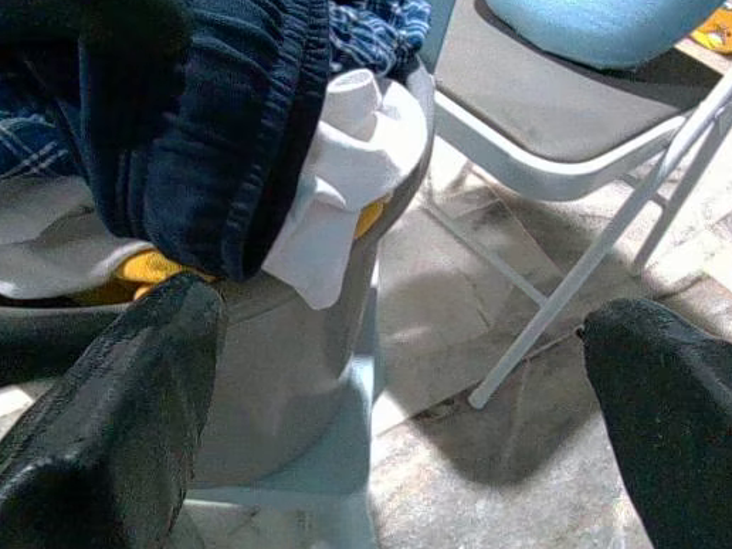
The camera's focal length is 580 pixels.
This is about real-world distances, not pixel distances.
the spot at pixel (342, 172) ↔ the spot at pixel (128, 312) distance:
142 mm
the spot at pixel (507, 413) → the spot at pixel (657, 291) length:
378 mm
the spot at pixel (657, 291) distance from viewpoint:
995 mm
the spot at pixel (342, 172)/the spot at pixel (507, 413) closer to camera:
the spot at pixel (342, 172)
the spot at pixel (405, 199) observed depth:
269 mm
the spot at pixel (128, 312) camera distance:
84 mm
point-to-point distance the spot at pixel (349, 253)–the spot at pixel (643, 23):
556 mm
